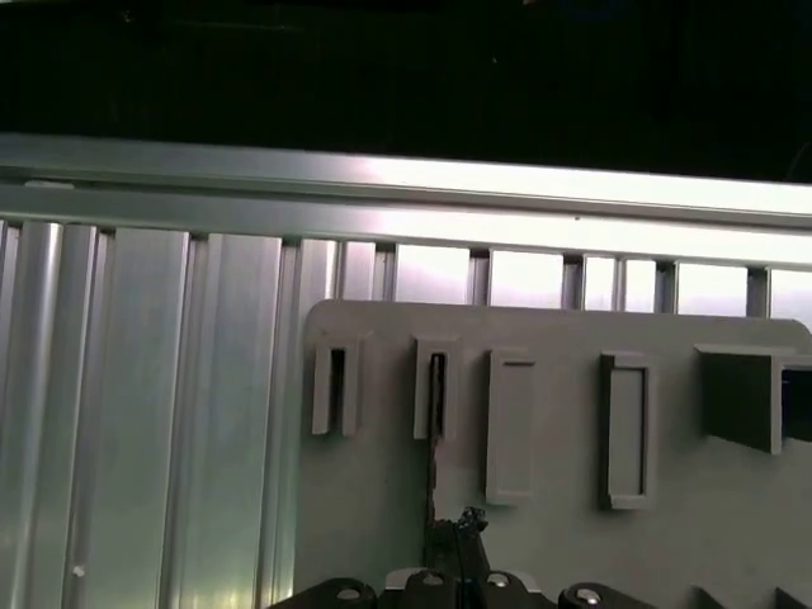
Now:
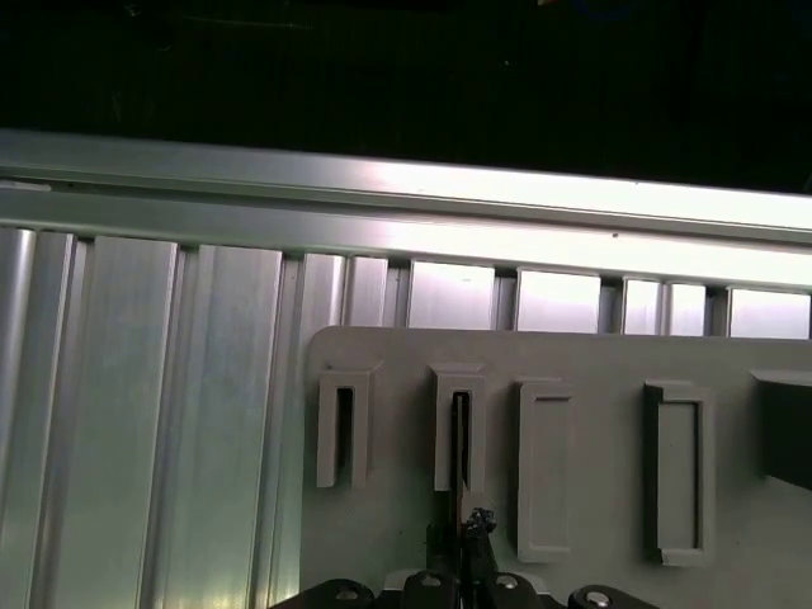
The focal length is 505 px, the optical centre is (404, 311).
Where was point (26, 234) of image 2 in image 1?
[54, 227]
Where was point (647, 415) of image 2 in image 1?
[602, 379]
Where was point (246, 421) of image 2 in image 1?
[253, 388]
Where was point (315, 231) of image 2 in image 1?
[311, 219]
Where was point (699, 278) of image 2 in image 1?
[650, 255]
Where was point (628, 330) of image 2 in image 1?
[588, 303]
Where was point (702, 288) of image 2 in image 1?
[652, 263]
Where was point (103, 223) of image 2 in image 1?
[123, 217]
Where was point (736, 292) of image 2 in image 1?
[682, 266]
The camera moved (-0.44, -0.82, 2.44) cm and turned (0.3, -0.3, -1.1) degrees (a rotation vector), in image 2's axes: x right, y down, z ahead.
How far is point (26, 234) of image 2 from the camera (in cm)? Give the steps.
Match in image 1: (54, 227)
Lens distortion: small
Without the rotation = (54, 227) rotated by (-0.3, 0.3, 1.1) degrees = (60, 223)
Shift in x = 60 - 26 = 34 px
Pixels from centre = 60 - 404 = -344 px
Depth = (focal length · move right - pixels from centre · move ahead) / shift = (505 · (-0.44) - (-344) · 2.44) / 34 = (-222.2 - (-839.36)) / 34 = 617.16 / 34 = 18.2 cm
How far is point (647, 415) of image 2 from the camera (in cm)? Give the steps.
Match in image 1: (602, 379)
Lens distortion: small
Without the rotation = (602, 379) rotated by (-0.3, 0.3, 1.1) degrees = (604, 386)
Shift in x = 604 - 647 = -43 px
Pixels from centre = 604 - 404 = 200 px
Depth = (focal length · move right - pixels from centre · move ahead) / shift = (505 · (-0.44) - 200 · 2.44) / (-43) = (-222.2 - 488) / (-43) = -710.2 / (-43) = 16.5 cm
